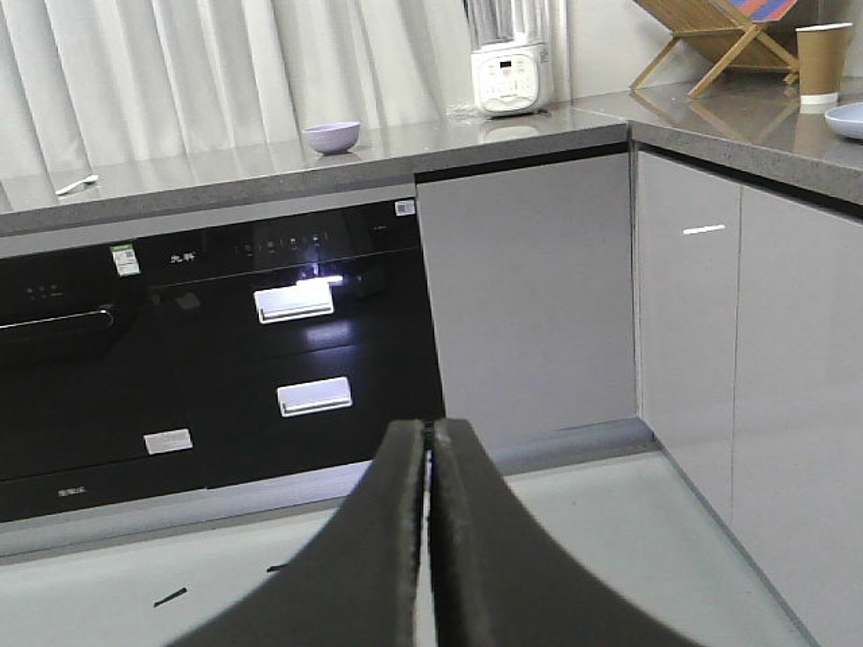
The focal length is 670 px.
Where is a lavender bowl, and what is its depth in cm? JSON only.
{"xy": [333, 138], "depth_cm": 148.0}
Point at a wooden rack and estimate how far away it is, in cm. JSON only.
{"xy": [708, 41], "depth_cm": 172.8}
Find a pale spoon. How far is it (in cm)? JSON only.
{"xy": [76, 183], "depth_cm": 157.4}
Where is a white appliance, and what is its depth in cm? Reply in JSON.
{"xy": [513, 73], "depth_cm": 168.3}
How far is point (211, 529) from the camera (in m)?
1.658
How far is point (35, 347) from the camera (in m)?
1.441
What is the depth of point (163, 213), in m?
1.371
